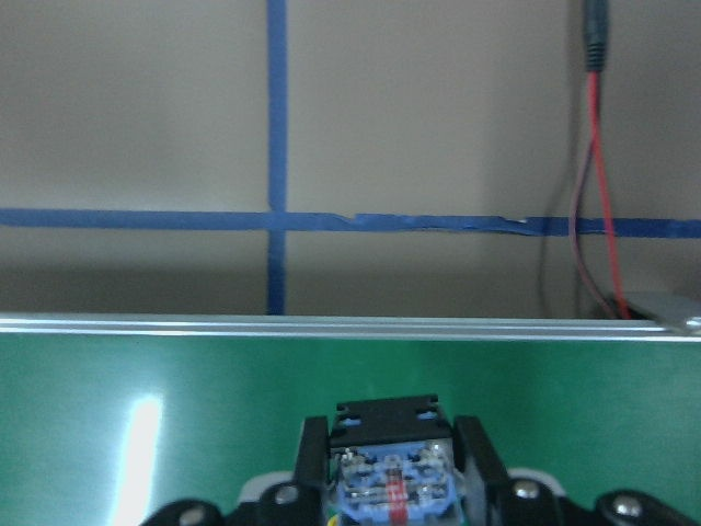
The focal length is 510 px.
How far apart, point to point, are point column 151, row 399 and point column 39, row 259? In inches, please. 4.8
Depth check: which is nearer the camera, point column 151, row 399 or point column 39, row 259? point column 151, row 399
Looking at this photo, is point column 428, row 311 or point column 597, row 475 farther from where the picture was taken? point column 428, row 311
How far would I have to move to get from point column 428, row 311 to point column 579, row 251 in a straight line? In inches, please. 3.4
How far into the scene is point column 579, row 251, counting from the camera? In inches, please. 10.7
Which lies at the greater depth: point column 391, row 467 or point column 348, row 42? point column 348, row 42
